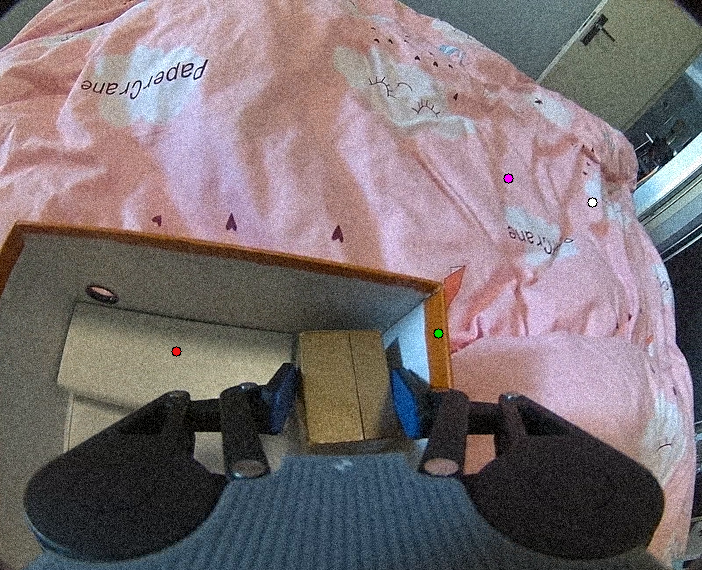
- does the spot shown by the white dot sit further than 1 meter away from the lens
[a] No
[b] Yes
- [a]
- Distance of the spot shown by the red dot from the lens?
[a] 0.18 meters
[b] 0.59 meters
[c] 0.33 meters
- [a]
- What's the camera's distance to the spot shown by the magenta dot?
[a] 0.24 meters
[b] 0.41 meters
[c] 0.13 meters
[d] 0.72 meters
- [b]
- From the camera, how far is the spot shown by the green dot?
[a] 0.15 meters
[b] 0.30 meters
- [a]
